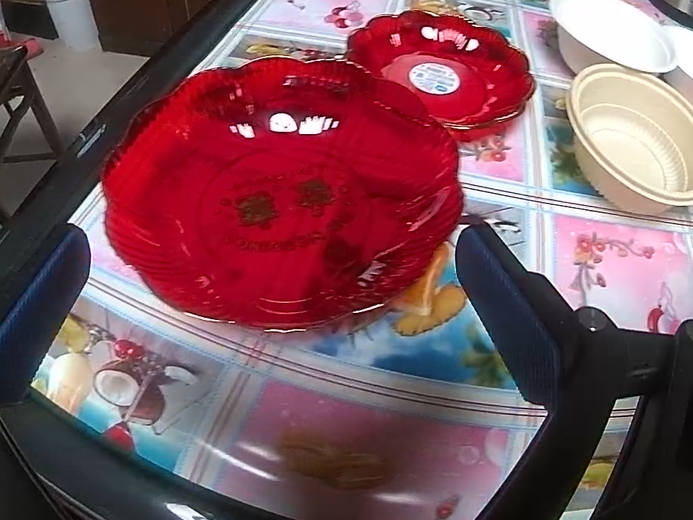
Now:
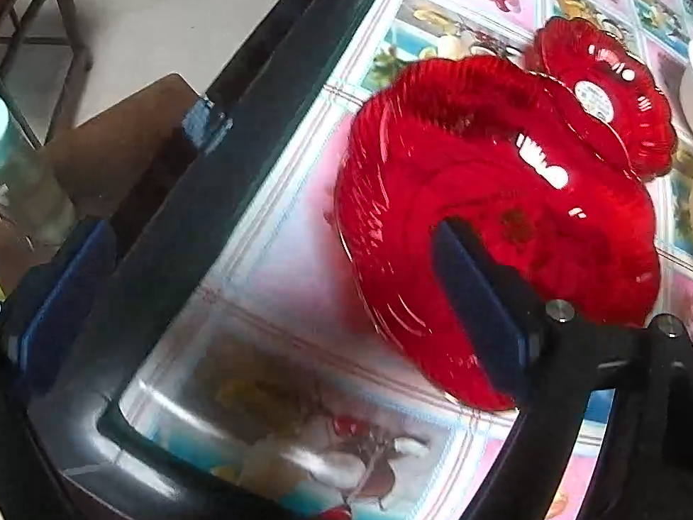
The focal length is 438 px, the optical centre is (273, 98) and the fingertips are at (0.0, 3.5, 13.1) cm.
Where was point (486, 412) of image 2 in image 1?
[267, 354]
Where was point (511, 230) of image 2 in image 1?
[307, 196]
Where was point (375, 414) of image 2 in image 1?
[151, 342]
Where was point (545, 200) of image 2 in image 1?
[352, 168]
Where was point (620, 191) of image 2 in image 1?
[426, 142]
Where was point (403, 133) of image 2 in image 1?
[186, 133]
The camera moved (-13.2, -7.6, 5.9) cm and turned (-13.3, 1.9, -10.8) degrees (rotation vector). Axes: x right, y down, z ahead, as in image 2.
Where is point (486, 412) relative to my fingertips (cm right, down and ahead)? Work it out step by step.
Match in image 1: (267, 354)
Lens distortion: too large to triangulate
Depth by eye ~ 15.2 cm
Right of the camera ~ 10.3 cm
Down from the camera ~ 15.1 cm
Offset = (right, down, depth) - fingertips = (10.3, 15.1, 15.2) - (0.0, 3.5, 13.1) = (10.3, 11.6, 2.1) cm
Would the fingertips close on that exact spot? no
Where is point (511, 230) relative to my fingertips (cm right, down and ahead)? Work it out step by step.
Match in image 1: (307, 196)
Lens distortion: too large to triangulate
Depth by eye ~ 22.0 cm
Right of the camera ~ 13.9 cm
Down from the camera ~ 7.6 cm
Offset = (right, down, depth) - fingertips = (13.9, 7.6, 22.0) - (0.0, 3.5, 13.1) = (13.9, 4.1, 8.9) cm
Would the fingertips close on that exact spot? no
